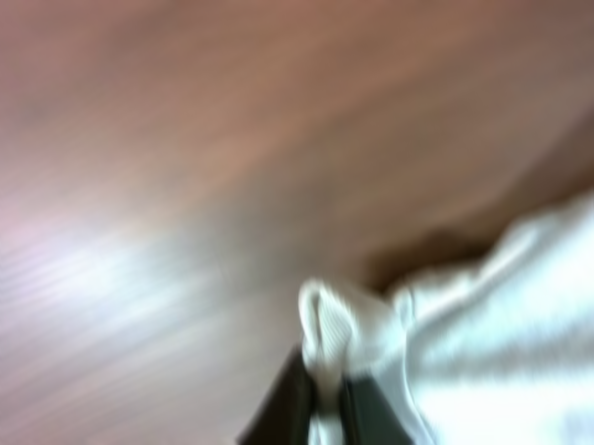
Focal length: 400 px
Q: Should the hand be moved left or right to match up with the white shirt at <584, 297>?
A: right
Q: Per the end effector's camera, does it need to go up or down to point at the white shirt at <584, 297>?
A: Go up to aim at the white shirt at <584, 297>.
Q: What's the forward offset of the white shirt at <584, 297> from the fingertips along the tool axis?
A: Approx. 0.3 inches.
